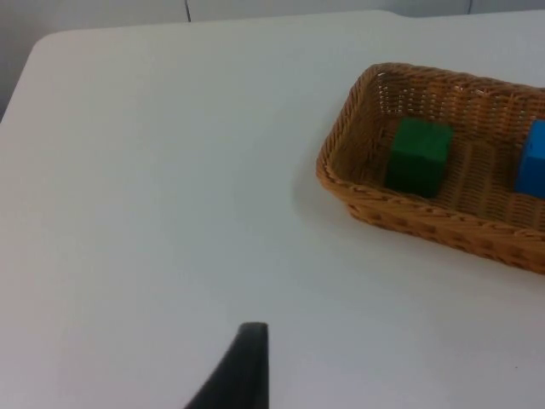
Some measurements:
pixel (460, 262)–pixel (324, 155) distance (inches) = 6.0
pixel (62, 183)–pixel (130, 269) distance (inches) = 5.5
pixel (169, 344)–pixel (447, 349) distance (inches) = 8.6
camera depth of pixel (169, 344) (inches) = 16.6
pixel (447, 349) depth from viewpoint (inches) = 16.2
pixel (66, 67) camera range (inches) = 26.5
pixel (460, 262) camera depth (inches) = 18.2
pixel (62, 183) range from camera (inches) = 21.4
